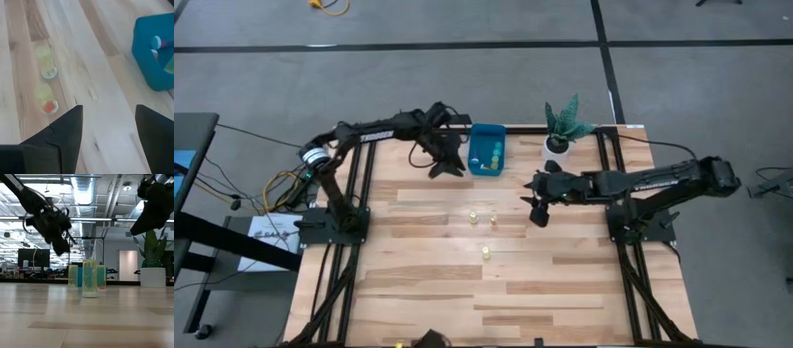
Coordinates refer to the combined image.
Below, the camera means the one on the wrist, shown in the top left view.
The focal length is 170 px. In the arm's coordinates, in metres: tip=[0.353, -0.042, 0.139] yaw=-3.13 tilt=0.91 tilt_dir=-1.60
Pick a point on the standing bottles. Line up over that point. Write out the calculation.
Standing bottles: at (47, 102)
Going straight down, the gripper lands at: (94, 151)
Offset right in the image ≈ -0.076 m
Offset up in the image ≈ 0.072 m
Image right, in the arm's axes = (cos(yaw), sin(yaw)) = (cos(-3.13), sin(-3.13)) = (-1.000, -0.012)
Image up, in the arm's axes = (-sin(yaw), cos(yaw)) = (0.012, -1.000)
Move = offset right × image right + offset up × image up = -0.076 × (-1.000, -0.012) + 0.072 × (0.012, -1.000) = (0.077, -0.071) m
Goal = tip + move = (0.353, -0.042) + (0.077, -0.071) = (0.430, -0.113) m
Length of the move = √(0.077² + (-0.071)²) = 0.105 m
Lined up before moving (within 0.02 m)? 0.105 ≥ 0.02, so no
